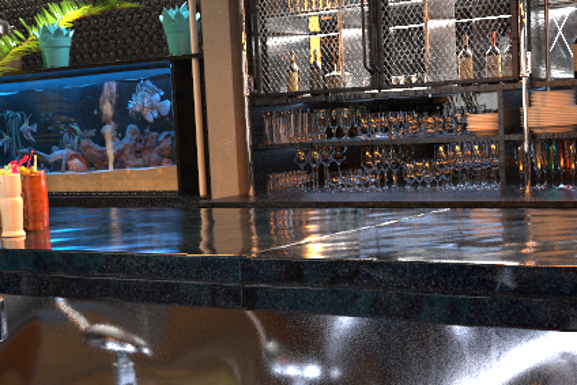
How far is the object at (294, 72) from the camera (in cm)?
675.6
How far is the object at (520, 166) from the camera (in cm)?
577.3
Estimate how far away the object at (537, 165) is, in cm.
587.2
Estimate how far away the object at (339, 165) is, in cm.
663.7
